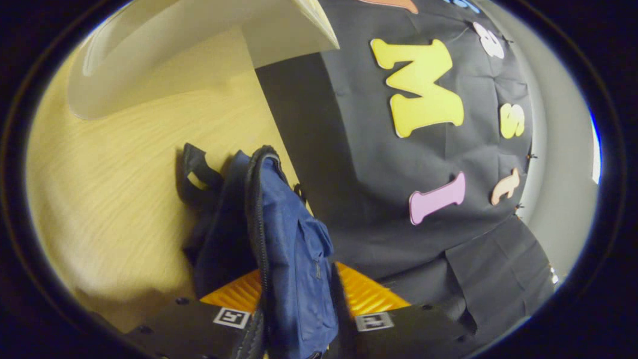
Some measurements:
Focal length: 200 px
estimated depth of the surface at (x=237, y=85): 13 inches
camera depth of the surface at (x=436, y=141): 26 inches
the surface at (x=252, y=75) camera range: 18 inches
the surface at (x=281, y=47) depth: 7 inches
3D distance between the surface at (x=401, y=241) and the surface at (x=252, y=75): 37 inches
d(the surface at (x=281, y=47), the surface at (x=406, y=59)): 23 inches
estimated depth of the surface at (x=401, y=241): 33 inches
